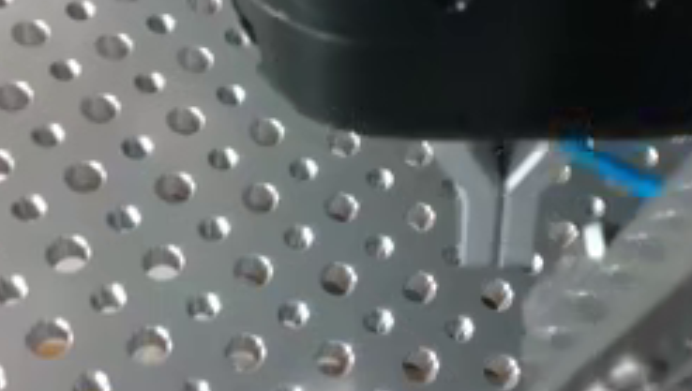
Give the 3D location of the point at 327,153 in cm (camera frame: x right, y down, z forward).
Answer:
(-0.5, -1.1, 22.3)

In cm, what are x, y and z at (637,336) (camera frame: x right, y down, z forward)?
(2.4, 1.2, 6.8)

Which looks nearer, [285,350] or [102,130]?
[285,350]

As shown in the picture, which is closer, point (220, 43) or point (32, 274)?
point (32, 274)

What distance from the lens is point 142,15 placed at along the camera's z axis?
0.24 m

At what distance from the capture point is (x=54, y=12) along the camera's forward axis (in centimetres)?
23.1

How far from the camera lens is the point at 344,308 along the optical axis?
0.20 meters

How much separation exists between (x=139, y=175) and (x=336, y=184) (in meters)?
0.05

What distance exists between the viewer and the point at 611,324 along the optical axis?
6.9 centimetres

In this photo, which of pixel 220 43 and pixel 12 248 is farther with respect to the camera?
pixel 220 43

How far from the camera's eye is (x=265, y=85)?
231 mm

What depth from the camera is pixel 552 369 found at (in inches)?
3.16

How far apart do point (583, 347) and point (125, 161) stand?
0.16 meters

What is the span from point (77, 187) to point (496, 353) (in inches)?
4.21

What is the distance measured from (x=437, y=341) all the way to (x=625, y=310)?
13.7 cm

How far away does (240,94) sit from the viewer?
229 millimetres

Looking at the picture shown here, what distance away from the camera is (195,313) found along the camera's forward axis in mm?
201
